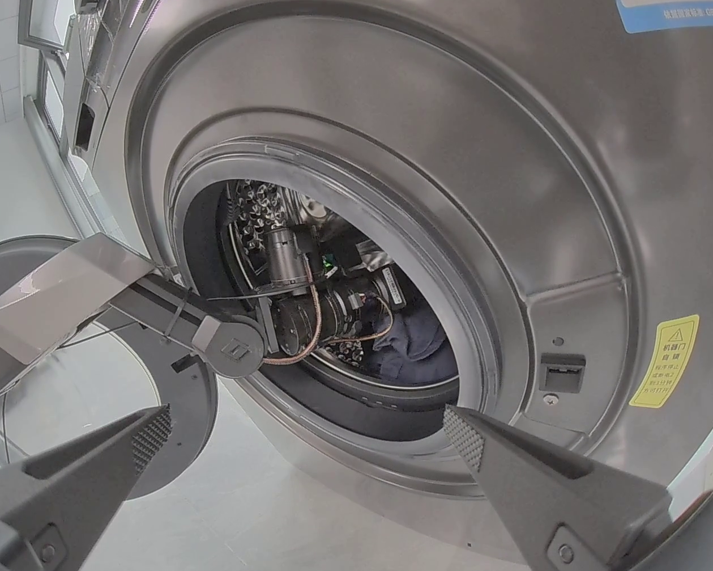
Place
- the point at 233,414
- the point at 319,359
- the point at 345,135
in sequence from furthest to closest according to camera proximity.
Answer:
the point at 233,414, the point at 319,359, the point at 345,135

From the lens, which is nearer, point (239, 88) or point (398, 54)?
point (398, 54)

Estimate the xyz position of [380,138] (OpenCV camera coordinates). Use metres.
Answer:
(0.011, -0.059, 0.112)

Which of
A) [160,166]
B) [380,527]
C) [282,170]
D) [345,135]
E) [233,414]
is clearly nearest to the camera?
[345,135]

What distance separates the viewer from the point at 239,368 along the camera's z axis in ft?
0.784

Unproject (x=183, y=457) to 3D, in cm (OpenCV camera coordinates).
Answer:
(-25.9, 28.0, 37.7)

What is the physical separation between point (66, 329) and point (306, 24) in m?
0.257

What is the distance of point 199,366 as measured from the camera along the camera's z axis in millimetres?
353

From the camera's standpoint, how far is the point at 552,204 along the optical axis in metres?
0.093

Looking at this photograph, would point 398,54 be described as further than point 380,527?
No

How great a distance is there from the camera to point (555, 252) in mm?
103

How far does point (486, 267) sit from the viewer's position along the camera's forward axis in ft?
0.410

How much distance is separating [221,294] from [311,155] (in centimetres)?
26.0

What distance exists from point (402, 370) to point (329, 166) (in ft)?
0.962

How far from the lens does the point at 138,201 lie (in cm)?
25.5

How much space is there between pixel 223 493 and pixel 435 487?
0.578 m

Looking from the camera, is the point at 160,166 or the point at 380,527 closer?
the point at 160,166

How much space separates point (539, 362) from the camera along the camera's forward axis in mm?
137

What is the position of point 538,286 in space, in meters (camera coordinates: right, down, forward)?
(0.076, 0.001, 0.116)

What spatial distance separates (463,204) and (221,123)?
0.141m

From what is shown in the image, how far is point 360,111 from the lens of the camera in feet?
0.351

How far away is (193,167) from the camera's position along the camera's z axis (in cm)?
17.4

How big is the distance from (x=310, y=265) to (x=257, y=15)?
0.634ft
